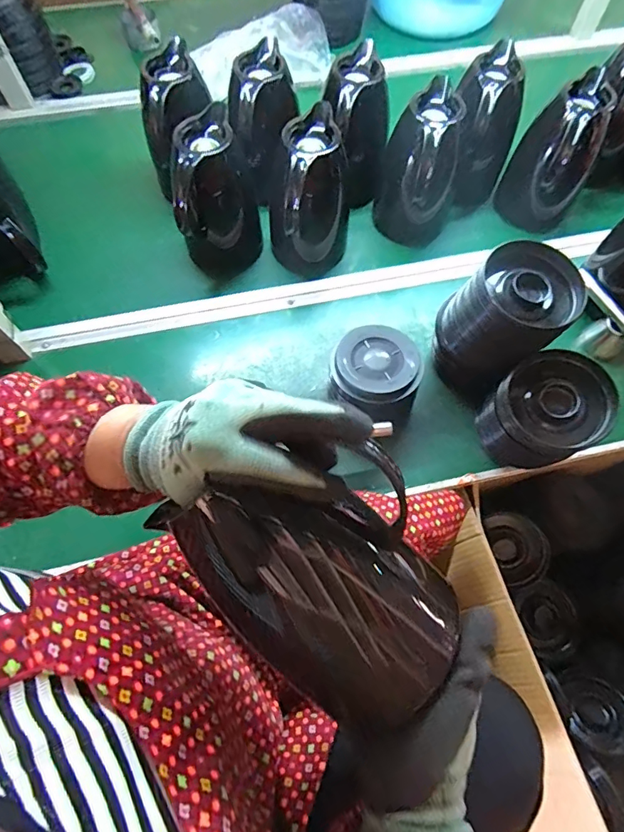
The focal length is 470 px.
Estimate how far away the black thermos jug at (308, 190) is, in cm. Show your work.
Endpoints: (313, 105), (324, 276)
Real size ≈ 25.8 cm
Size in the image = √((324 - 313)² + (276 - 105)²) = 171 px
Depth = focal length · real size / size in the image = 470 · 25.8 / 171 = 70.9 cm
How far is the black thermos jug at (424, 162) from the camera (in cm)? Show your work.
Endpoints: (442, 75), (402, 245)
Real size ≈ 27.5 cm
Size in the image = √((442 - 402)² + (245 - 75)²) = 175 px
Depth = focal length · real size / size in the image = 470 · 27.5 / 175 = 73.9 cm
